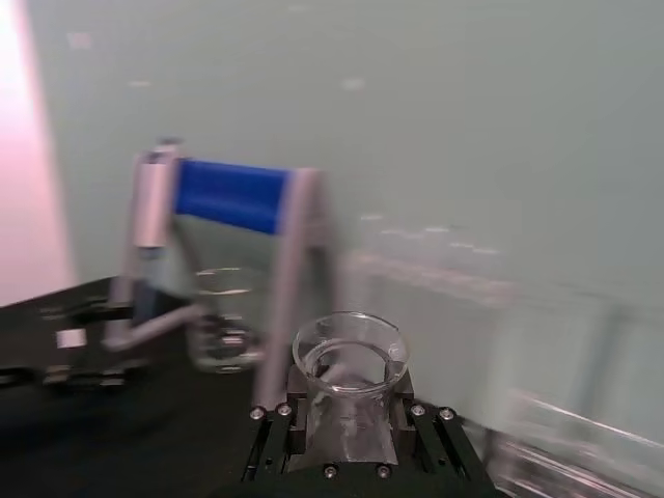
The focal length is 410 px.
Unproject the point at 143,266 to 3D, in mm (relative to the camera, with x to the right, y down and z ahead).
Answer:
(-244, 22, 534)

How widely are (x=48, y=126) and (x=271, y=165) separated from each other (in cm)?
68.7

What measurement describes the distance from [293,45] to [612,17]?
318 mm

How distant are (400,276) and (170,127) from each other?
1.531 ft

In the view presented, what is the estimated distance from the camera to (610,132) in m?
0.324

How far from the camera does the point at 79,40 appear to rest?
0.749 meters

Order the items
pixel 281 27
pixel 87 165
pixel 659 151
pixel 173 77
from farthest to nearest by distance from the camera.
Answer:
pixel 87 165 → pixel 173 77 → pixel 281 27 → pixel 659 151

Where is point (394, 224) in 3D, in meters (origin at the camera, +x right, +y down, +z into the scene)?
(0.073, -0.028, 0.461)

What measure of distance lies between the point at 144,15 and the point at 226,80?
0.675 ft

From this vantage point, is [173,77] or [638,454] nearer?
[638,454]

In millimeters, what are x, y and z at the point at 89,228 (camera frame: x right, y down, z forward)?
(-541, -46, 915)

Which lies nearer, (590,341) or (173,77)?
(590,341)

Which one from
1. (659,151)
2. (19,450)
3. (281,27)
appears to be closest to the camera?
(659,151)

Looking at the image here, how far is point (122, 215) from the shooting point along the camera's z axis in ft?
2.663

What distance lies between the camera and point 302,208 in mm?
398

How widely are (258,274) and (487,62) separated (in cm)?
37.0

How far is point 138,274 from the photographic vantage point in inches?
21.49

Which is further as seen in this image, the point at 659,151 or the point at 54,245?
the point at 54,245

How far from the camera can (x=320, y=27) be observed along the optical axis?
0.454 m

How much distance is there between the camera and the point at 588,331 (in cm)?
36.9

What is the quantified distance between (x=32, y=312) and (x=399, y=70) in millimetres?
644

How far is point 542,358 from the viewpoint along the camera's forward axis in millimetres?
399

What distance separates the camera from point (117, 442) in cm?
41.0
